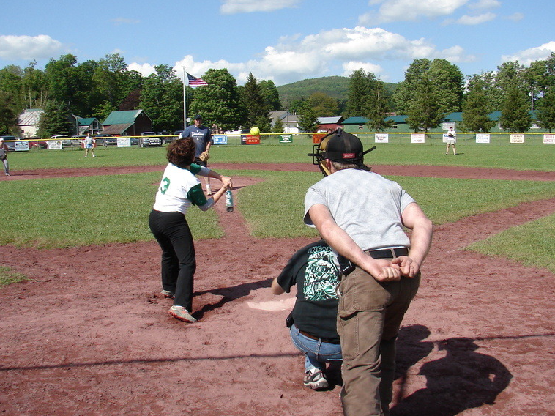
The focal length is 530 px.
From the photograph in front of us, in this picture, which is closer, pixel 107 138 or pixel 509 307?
pixel 509 307

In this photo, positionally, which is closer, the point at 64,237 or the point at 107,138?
the point at 64,237

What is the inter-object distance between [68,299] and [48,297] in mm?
269

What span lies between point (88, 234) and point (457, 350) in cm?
737

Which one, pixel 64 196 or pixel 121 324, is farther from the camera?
pixel 64 196

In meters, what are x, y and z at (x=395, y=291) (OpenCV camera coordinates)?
(0.67, 0.47, 2.99)

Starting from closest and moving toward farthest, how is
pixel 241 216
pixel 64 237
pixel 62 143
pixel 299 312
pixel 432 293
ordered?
1. pixel 299 312
2. pixel 432 293
3. pixel 64 237
4. pixel 241 216
5. pixel 62 143

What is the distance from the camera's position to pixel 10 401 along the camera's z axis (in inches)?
148

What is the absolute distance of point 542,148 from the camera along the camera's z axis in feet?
128

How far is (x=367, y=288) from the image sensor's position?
2942 millimetres

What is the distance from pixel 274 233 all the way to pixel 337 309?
21.1 ft

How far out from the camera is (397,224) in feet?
10.3

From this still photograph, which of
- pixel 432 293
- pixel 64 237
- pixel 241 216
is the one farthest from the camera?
pixel 241 216

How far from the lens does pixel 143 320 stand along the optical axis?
5.51 m

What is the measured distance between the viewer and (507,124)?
62.1 metres

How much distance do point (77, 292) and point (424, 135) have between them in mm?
49735

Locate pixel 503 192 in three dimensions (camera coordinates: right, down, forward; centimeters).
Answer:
(629, -41, 1500)

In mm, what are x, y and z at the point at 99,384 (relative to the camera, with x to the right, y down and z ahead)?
(-1398, 1387, 4057)

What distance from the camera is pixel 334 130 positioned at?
4004 millimetres

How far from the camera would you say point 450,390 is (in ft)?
13.3

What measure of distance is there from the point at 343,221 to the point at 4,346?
3538 mm

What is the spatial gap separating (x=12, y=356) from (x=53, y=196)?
11.5 m

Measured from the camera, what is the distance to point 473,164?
25.6 metres
